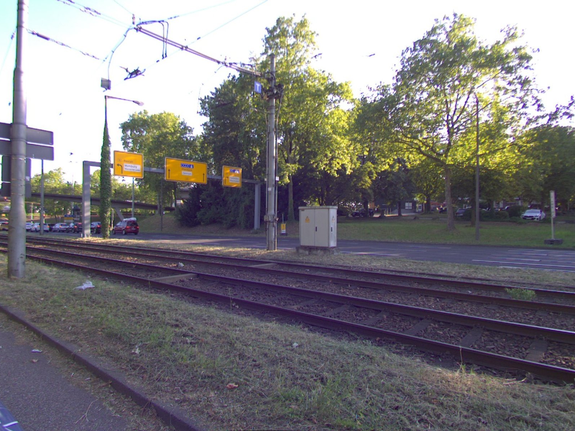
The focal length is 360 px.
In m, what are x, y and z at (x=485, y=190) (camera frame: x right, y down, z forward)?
(20.83, -2.56, 39.30)

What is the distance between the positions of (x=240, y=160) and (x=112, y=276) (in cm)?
3831

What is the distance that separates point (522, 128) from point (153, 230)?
4778cm

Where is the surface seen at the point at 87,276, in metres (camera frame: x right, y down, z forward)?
(-5.44, 1.62, 9.44)

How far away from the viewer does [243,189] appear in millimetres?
44623

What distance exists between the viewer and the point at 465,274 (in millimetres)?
9493

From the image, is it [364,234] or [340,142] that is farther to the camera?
[340,142]

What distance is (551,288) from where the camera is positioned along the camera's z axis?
802 cm

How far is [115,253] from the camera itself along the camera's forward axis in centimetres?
1618

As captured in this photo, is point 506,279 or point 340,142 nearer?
point 506,279

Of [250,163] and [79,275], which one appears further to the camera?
[250,163]

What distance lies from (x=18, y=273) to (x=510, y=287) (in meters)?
11.0

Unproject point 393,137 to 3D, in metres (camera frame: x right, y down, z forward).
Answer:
(8.19, -5.89, 28.33)

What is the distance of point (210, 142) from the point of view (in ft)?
159

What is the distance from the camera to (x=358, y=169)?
42252 millimetres

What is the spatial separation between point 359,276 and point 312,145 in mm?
30295

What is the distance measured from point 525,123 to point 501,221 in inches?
764

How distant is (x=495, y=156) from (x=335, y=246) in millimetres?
25225

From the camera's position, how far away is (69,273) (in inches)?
375

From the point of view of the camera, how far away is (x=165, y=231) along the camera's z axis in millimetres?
52118

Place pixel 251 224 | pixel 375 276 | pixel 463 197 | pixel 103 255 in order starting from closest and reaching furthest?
pixel 375 276
pixel 103 255
pixel 463 197
pixel 251 224

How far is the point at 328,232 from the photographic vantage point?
1299cm

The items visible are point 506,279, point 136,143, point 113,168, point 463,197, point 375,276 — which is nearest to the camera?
point 506,279
